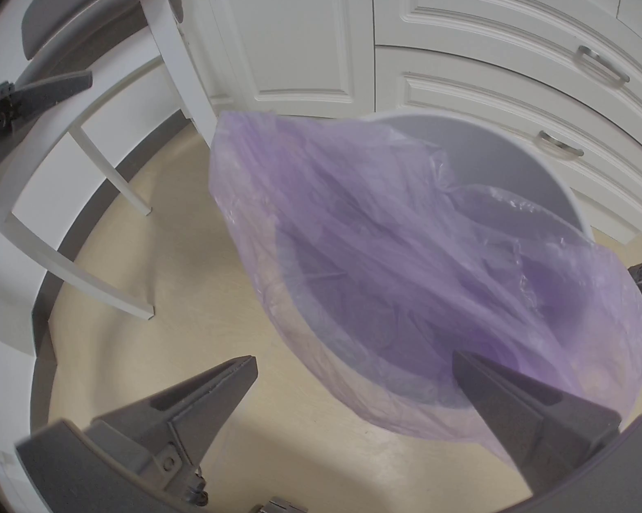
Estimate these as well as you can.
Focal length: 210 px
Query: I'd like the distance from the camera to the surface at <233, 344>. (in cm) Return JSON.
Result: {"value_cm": 34.2}
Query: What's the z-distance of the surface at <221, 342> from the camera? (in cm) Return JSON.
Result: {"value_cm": 34.8}
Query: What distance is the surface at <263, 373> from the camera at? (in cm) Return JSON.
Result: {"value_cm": 31.1}
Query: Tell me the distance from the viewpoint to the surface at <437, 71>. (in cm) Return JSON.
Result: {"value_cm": 26.8}
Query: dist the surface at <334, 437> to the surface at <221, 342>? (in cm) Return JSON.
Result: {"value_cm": 24.0}
